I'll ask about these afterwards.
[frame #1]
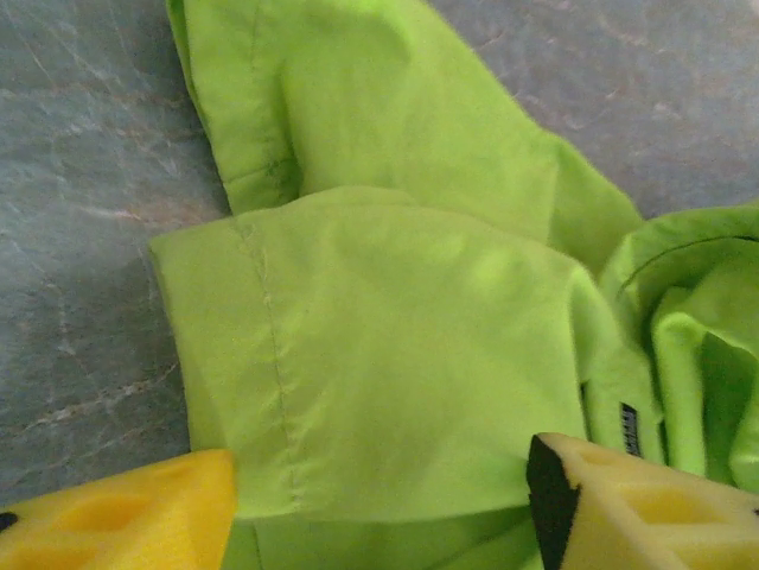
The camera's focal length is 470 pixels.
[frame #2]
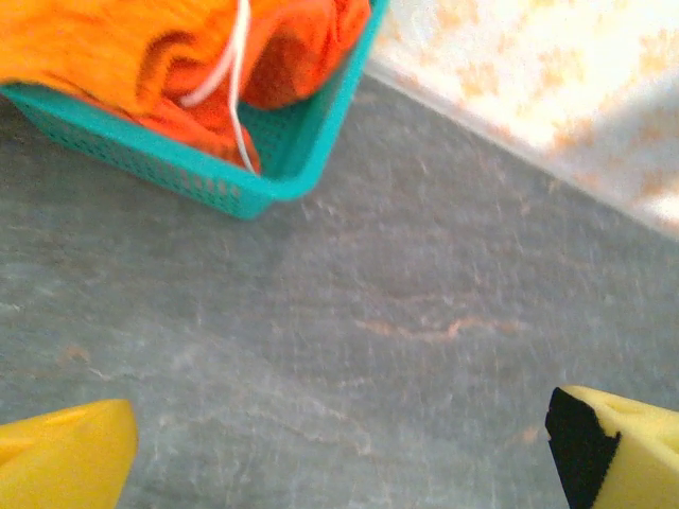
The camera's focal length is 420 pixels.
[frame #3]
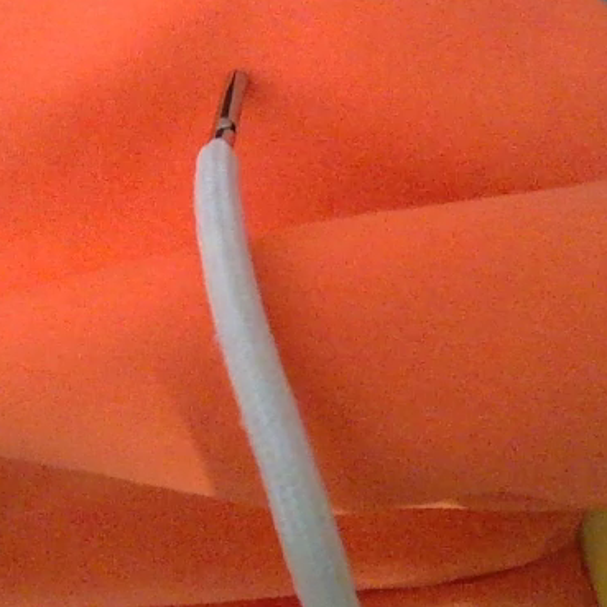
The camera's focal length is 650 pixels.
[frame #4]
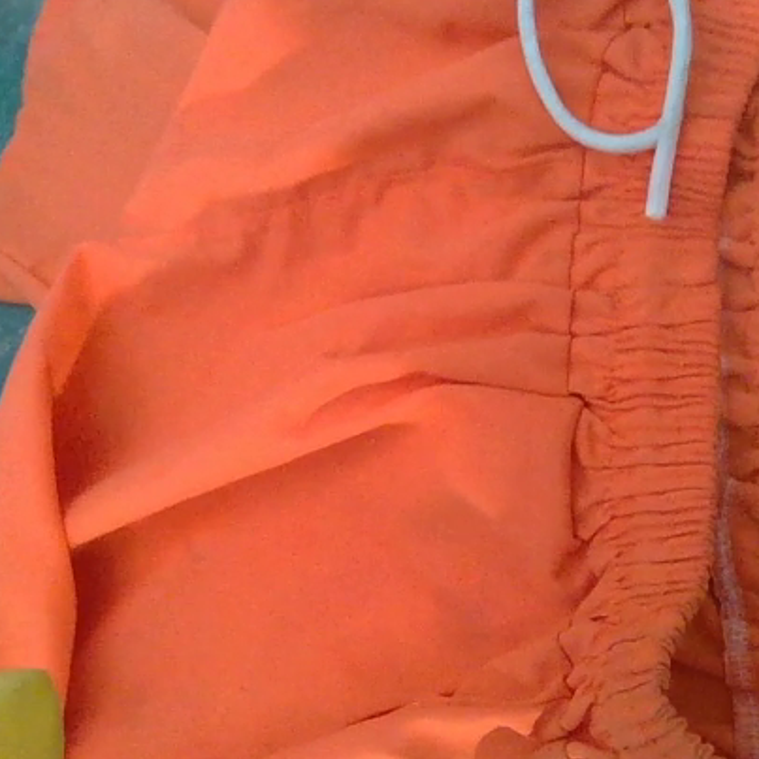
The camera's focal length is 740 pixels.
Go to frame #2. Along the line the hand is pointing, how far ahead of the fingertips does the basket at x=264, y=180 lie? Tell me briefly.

0.201 meters along the approach axis.

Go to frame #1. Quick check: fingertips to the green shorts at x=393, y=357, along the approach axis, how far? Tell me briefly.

Something like 0.028 meters.

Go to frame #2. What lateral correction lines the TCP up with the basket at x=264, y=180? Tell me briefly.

Probably 0.050 meters left.

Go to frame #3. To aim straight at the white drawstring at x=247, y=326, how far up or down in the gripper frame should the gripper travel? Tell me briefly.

Approximately 0.038 meters up.

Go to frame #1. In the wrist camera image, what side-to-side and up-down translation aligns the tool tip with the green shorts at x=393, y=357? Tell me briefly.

0.003 meters right and 0.005 meters up, then it's aligned.

